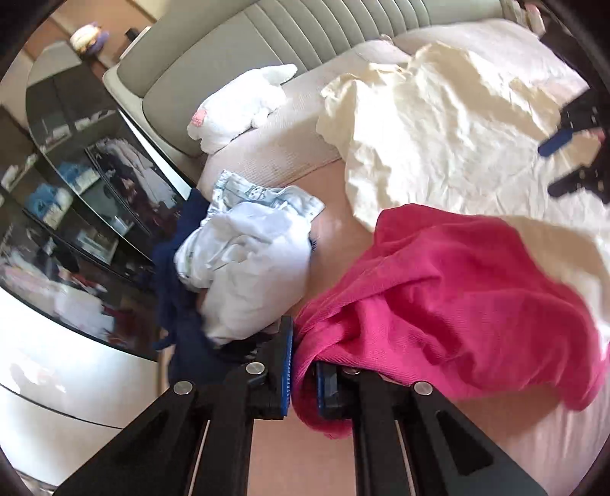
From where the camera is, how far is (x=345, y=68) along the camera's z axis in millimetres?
431

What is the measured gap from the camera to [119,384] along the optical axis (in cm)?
70.3

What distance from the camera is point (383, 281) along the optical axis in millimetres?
101

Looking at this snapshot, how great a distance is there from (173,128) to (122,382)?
1.104 metres

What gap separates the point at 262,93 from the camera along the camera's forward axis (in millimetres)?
510

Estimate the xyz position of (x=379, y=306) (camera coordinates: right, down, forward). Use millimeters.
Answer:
(34, 21, 101)

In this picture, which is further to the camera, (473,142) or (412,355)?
(473,142)

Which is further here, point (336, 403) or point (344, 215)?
point (344, 215)

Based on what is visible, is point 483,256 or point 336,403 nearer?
point 336,403

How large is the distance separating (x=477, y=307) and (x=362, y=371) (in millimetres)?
77

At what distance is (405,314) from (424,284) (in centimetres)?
1.8

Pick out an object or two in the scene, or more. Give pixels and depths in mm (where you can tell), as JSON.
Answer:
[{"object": "white plush toy", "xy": [236, 103], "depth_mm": 502}, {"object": "pink garment", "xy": [450, 301], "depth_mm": 101}, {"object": "cream cloth", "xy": [439, 126]}, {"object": "padded headboard", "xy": [244, 46]}, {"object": "mirrored wardrobe", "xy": [76, 183]}]

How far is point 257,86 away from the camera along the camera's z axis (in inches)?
19.43

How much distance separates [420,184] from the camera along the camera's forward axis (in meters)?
0.254

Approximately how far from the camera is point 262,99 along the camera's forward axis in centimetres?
52.0

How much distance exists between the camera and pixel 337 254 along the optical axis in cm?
27.3

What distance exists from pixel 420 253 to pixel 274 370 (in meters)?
0.085

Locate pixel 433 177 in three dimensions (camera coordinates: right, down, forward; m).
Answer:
(0.163, -0.102, 0.249)
